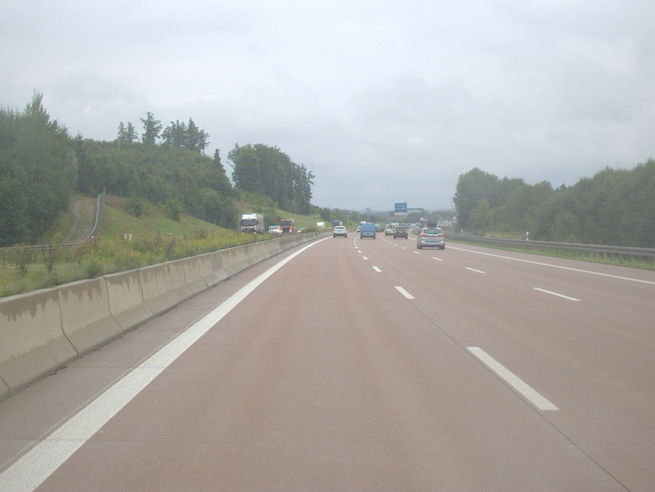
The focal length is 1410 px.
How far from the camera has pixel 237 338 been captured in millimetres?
18728

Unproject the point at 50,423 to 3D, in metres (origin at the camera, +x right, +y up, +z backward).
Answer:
(-2.11, -1.34, -10.72)

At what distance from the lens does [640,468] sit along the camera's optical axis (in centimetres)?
906

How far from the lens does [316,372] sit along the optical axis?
14.6 m

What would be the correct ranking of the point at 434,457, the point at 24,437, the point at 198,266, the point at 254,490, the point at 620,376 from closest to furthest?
the point at 254,490 < the point at 434,457 < the point at 24,437 < the point at 620,376 < the point at 198,266

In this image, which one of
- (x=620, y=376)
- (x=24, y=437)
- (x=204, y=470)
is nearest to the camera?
(x=204, y=470)

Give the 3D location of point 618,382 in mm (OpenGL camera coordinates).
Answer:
(2891, -1338, -13948)

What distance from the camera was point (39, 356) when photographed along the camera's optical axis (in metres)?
13.6

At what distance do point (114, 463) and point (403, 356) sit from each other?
785 cm

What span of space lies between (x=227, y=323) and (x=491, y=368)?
7.12 m

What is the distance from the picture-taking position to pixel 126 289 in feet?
64.7

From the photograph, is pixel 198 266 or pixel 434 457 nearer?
pixel 434 457

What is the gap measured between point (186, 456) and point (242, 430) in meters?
1.31

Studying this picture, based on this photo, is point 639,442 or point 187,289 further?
point 187,289

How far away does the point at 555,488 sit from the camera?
8.25m

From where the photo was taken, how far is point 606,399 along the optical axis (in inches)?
495

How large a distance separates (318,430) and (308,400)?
1963mm

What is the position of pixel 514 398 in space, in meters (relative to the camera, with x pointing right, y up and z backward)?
(1.67, -1.35, -12.59)

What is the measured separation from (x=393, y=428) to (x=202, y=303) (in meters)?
16.2

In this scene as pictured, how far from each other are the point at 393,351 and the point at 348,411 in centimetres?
554

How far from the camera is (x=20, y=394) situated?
1211cm

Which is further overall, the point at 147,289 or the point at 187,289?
the point at 187,289

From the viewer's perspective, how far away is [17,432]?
1028 cm
